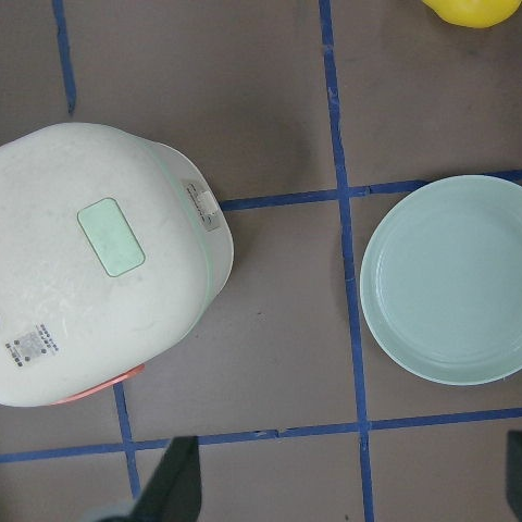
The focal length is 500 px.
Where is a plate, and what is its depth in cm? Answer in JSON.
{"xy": [468, 271], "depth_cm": 48.6}
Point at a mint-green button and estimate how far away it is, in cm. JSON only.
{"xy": [112, 239], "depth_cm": 30.6}
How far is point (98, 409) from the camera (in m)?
0.523
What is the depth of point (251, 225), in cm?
49.0
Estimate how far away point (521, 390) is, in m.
0.513
